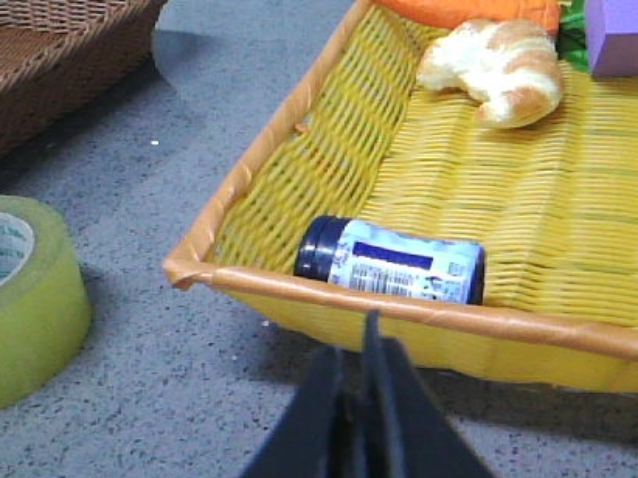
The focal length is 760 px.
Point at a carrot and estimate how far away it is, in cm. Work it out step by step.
Position in the image: (430, 5)
Opposite edges: (373, 1), (559, 17)
Size in pixels = √((559 − 373)² + (17 − 1)²) = 187 px
Actual size ≈ 13.1 cm
Distance = focal length × actual size / size in pixels = 760 × 13.1 / 187 = 53.2 cm
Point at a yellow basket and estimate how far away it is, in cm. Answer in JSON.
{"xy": [599, 207], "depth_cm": 42.1}
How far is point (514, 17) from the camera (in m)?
0.525
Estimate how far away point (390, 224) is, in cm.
42.1
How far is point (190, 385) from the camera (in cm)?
34.3
